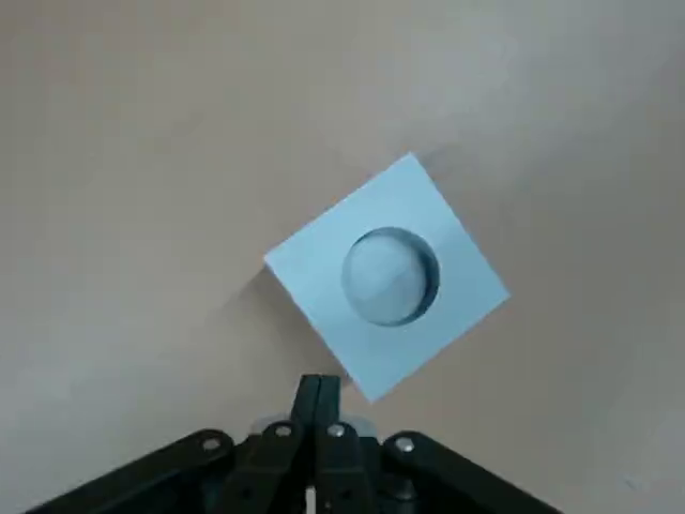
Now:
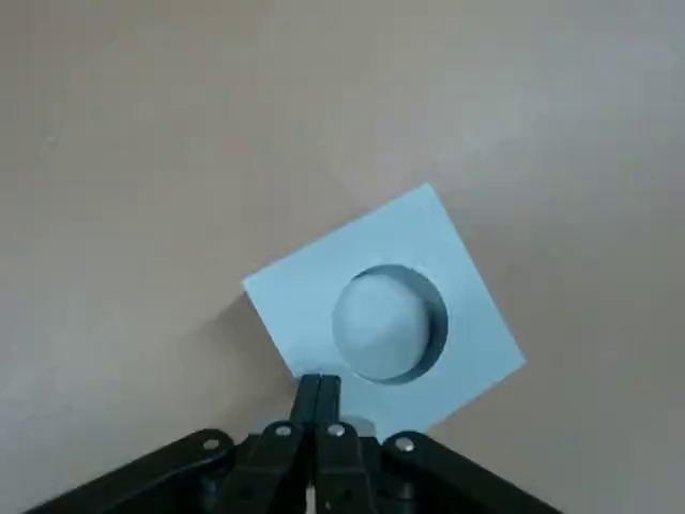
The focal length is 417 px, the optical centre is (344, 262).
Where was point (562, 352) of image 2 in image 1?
[556, 283]
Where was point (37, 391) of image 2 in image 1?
[111, 362]
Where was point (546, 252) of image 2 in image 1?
[535, 193]
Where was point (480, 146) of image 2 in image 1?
[464, 101]
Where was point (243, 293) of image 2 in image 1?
[265, 267]
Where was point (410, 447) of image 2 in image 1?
on the gripper
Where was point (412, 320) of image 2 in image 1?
[410, 271]
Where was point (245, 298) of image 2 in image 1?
[267, 270]
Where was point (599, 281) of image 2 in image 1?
[588, 214]
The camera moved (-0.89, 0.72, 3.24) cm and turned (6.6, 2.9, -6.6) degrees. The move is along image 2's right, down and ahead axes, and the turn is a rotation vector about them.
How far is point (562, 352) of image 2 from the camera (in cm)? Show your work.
Same point in image 1: (556, 283)
Lens distortion: small
With the camera's turn undone = (556, 283) rotated by (-6.6, -2.9, 6.6) degrees = (527, 353)
Disparity in x = 527 - 562 = -35 px
Pixels from centre = 527 - 344 = 183 px
Depth = (focal length * move right - pixels from centre * move ahead) / disparity = (417 * (-0.89) - 183 * 3.24) / (-35) = (-371.13 - 592.92) / (-35) = -964.05 / (-35) = 27.5 cm
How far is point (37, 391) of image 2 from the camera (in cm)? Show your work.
Same point in image 1: (111, 362)
Lens distortion: small
With the camera's turn undone = (111, 362) rotated by (-6.6, -2.9, 6.6) degrees = (61, 387)
Disparity in x = 61 - 37 = 24 px
Pixels from centre = 61 - 344 = -283 px
Depth = (focal length * move right - pixels from centre * move ahead) / disparity = (417 * (-0.89) - (-283) * 3.24) / 24 = (-371.13 - (-916.92)) / 24 = 545.79 / 24 = 22.7 cm
